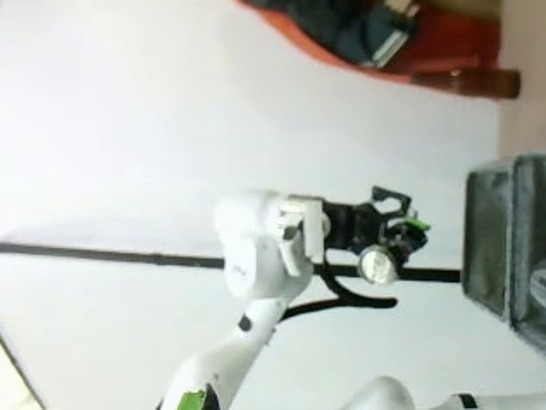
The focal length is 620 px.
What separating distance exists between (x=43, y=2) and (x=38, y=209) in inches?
22.26

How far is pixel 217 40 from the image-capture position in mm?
1543

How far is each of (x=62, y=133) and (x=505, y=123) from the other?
112.7cm

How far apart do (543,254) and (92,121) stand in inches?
49.07

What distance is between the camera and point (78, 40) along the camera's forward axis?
1.60m

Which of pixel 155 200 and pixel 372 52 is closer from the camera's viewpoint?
pixel 372 52

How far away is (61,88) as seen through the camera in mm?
1620

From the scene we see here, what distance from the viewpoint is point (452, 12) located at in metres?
1.36

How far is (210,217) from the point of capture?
1605 mm

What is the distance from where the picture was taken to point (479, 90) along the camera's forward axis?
107.7 cm

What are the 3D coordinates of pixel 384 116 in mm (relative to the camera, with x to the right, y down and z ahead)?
(269, -217, 1500)

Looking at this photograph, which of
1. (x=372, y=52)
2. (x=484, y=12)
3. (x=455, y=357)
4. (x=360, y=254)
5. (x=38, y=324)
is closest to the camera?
(x=360, y=254)

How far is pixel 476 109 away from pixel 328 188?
0.41 metres

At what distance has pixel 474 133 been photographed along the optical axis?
146.5cm

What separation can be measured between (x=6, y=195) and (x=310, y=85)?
0.90m

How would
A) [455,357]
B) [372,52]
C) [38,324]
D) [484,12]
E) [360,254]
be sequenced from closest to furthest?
[360,254]
[484,12]
[372,52]
[455,357]
[38,324]

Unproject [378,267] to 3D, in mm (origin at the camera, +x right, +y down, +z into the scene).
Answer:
(148, 89, 878)

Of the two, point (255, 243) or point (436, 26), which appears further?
point (436, 26)

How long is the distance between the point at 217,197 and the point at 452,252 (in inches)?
23.85

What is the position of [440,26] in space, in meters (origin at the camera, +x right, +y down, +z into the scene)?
(0.378, -0.417, 1.381)

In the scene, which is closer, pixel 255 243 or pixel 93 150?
pixel 255 243

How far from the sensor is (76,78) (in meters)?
1.61

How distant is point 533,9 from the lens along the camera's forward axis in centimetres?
95.8
